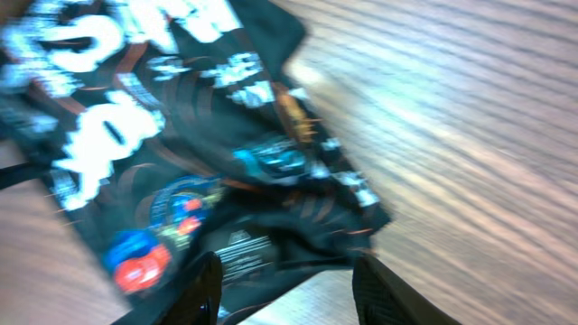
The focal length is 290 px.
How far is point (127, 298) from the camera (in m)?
0.21
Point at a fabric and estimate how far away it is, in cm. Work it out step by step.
Location: (161, 122)
Edges: (29, 162), (348, 162)
Apparent size = 348 - 29 = 319 px
Real size ≈ 20.5 cm
Depth = focal length × real size / apparent size = 290 × 20.5 / 319 = 18.6 cm
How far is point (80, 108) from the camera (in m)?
0.19
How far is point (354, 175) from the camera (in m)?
0.18
